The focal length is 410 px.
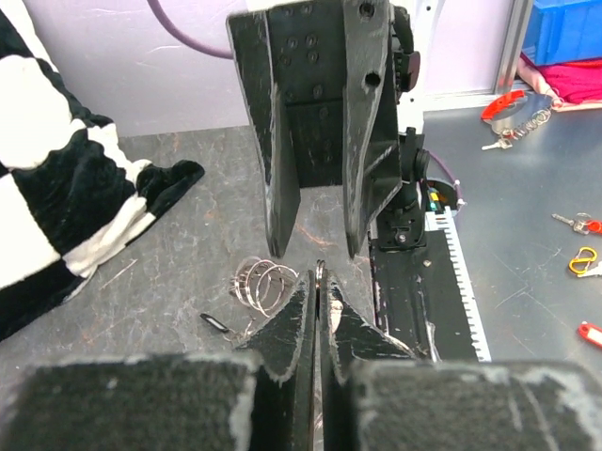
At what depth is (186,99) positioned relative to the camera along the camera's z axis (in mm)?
873

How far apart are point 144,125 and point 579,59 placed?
92.0 cm

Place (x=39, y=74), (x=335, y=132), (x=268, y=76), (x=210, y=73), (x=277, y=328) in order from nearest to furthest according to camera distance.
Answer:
(x=277, y=328), (x=268, y=76), (x=335, y=132), (x=39, y=74), (x=210, y=73)

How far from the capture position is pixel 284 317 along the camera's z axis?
10.0 cm

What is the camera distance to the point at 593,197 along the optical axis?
60.4cm

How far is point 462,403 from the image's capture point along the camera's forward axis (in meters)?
0.03

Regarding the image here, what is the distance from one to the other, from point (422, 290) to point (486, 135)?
1.205 ft

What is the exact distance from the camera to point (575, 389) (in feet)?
0.10

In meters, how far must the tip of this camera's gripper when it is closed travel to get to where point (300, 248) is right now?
0.48

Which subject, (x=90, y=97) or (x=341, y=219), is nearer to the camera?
(x=341, y=219)

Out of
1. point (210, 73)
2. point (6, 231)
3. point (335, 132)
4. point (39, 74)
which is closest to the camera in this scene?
point (335, 132)

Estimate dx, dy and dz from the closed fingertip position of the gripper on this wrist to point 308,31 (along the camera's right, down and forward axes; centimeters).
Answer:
(-0.2, -11.6, 5.4)

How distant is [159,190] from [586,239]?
68.4 cm

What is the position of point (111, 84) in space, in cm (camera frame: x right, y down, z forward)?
(-38.9, -29.1, 85.4)

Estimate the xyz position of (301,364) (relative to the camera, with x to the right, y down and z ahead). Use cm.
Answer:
(0.0, 2.4, 6.9)

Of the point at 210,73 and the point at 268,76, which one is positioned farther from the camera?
the point at 210,73

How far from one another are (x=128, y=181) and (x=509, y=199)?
0.61 meters

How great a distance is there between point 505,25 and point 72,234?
815 millimetres

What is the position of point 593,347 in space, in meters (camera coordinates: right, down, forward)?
(0.344, 0.144, 0.456)

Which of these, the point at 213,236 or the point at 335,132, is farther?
the point at 213,236

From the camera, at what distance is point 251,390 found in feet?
0.11

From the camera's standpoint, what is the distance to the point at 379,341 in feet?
0.27

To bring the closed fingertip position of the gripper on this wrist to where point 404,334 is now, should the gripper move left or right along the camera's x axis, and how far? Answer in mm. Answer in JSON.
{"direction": "right", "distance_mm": 125}

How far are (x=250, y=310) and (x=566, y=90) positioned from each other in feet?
2.33

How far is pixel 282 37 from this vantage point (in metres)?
0.20

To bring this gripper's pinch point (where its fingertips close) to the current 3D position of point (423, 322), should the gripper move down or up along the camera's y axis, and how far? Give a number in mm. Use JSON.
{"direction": "down", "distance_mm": 106}

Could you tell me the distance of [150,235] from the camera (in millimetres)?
692
